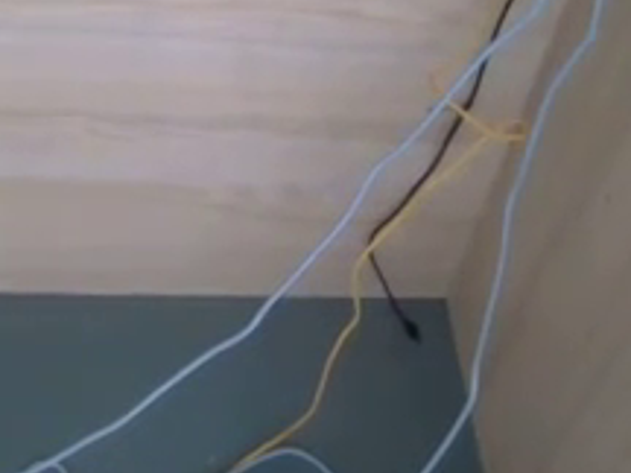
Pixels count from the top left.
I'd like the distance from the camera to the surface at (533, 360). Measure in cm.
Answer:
107.4
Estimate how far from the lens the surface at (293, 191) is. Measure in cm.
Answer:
115.4
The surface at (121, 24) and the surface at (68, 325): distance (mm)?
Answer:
445
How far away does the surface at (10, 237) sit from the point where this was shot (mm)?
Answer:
1162
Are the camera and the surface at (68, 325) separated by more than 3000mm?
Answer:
nope
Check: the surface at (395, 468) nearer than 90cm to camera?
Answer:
nope
